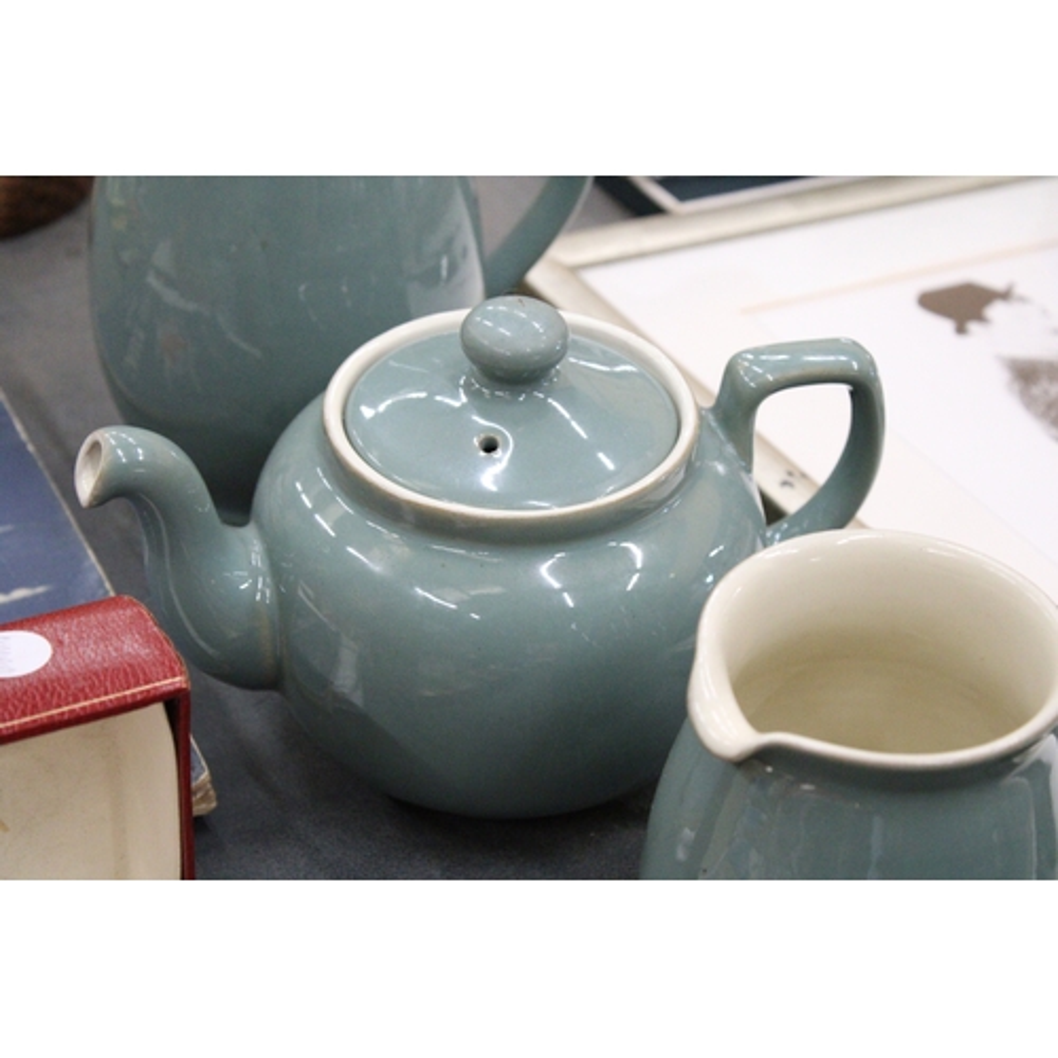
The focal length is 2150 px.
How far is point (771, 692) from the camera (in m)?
0.61
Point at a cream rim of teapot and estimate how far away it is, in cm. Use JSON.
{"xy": [515, 517], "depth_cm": 59.9}
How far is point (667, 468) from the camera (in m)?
0.62
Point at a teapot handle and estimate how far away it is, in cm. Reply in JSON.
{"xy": [790, 375], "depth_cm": 65.2}
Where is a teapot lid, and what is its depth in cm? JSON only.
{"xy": [511, 411], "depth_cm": 62.7}
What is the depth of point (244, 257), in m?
0.69
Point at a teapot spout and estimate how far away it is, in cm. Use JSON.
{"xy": [189, 555], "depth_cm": 63.2}
